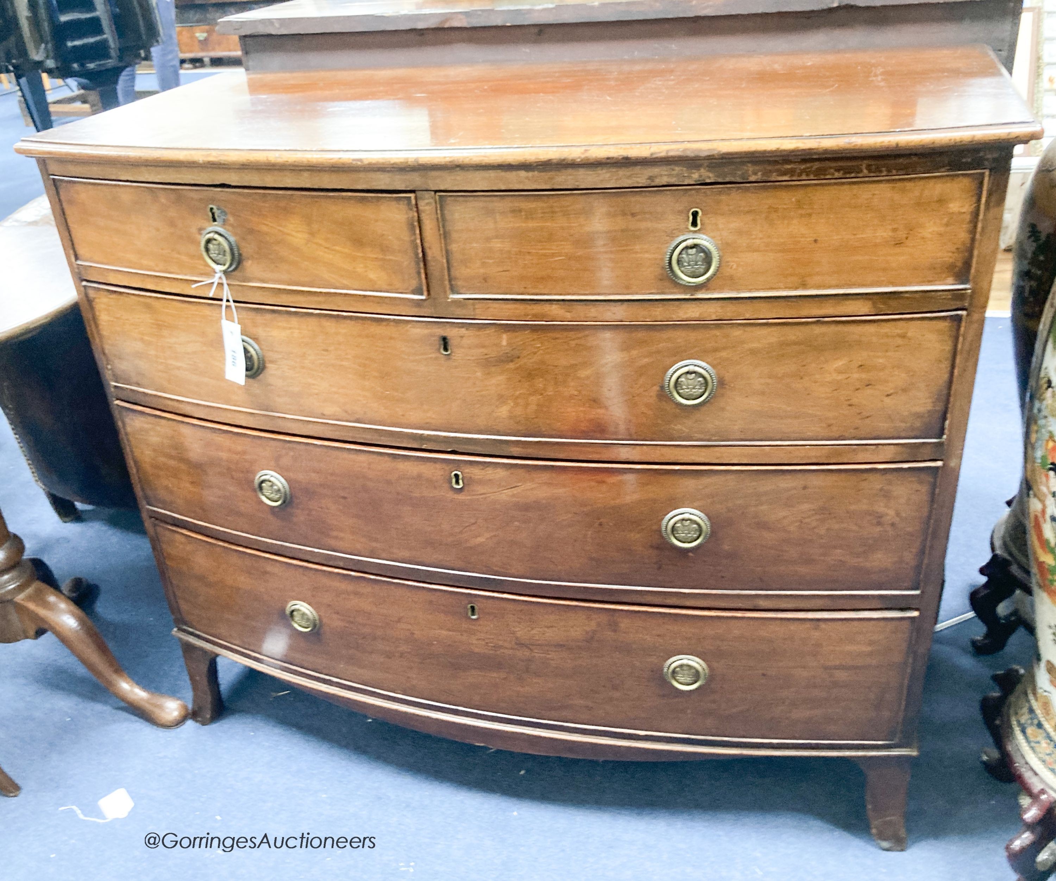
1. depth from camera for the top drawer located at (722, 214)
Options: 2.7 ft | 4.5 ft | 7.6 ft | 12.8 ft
4.5 ft
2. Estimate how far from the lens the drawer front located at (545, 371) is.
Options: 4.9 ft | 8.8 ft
4.9 ft
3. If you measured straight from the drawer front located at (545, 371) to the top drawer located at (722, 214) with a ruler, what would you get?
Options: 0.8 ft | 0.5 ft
0.8 ft
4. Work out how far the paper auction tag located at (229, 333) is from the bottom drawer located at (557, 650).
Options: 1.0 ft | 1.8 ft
1.8 ft
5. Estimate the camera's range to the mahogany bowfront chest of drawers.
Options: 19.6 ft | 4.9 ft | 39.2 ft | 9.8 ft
4.9 ft
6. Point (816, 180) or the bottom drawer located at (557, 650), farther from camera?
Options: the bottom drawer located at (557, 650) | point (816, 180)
the bottom drawer located at (557, 650)
